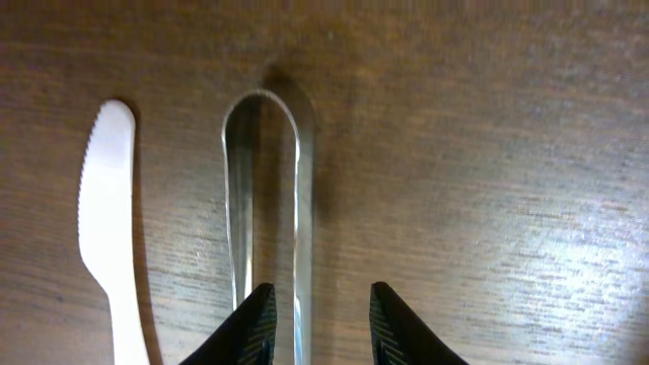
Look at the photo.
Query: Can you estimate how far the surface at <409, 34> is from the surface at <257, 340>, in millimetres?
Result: 84 mm
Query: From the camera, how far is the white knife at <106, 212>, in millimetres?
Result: 123 mm
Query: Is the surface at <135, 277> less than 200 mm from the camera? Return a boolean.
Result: True
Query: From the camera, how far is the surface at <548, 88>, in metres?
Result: 0.09 m
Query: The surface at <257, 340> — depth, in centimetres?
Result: 7 cm
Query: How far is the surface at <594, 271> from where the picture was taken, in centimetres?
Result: 11 cm
